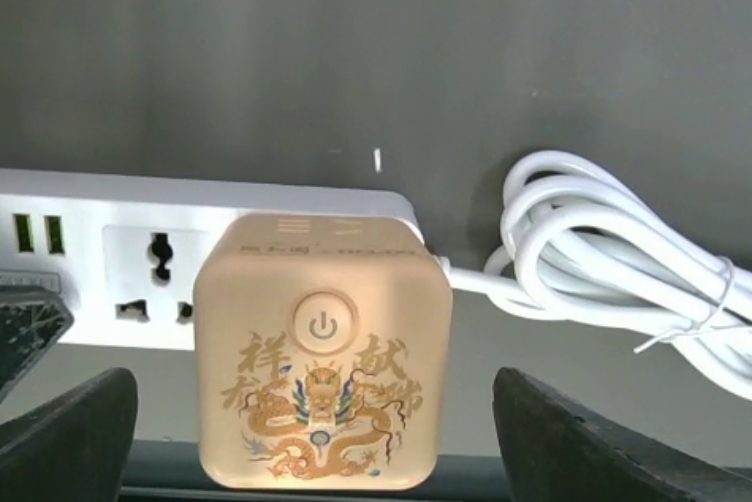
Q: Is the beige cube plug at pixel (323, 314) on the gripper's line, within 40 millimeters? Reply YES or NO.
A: YES
